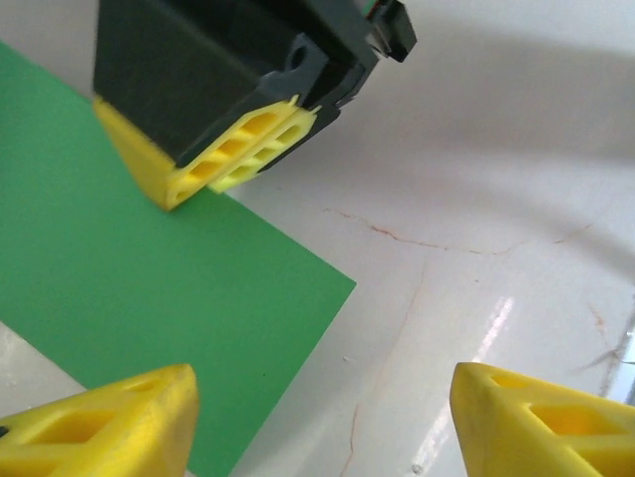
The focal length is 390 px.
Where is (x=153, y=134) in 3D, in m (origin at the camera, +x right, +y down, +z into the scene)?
(-0.045, -0.029, 0.107)

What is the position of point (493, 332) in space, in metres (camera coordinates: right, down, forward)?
(0.079, 0.042, 0.174)

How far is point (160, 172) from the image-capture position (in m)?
0.110

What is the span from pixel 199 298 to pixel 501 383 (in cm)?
9.8

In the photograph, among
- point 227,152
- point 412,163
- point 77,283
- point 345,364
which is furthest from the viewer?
point 412,163

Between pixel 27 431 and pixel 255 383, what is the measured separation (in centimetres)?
7.5

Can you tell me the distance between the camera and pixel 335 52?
0.109 m

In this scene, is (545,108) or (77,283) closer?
(77,283)

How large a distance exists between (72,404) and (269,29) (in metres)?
0.091

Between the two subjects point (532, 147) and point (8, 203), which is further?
point (532, 147)

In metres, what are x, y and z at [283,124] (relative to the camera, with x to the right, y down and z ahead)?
(-0.010, -0.035, 0.120)

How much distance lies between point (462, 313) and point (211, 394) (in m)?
0.111

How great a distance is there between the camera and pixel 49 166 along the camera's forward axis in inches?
5.81

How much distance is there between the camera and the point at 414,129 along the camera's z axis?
0.204m

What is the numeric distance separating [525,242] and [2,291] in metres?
0.226

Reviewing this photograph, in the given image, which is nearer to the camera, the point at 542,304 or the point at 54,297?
the point at 54,297

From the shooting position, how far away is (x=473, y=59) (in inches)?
8.65

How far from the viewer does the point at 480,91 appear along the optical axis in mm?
213

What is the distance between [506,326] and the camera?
0.575ft

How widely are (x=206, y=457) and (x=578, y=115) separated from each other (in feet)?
0.800

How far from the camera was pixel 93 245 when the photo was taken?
0.144m

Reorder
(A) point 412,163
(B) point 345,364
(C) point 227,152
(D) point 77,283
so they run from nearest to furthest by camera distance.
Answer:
(C) point 227,152
(D) point 77,283
(B) point 345,364
(A) point 412,163

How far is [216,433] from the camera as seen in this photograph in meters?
0.135
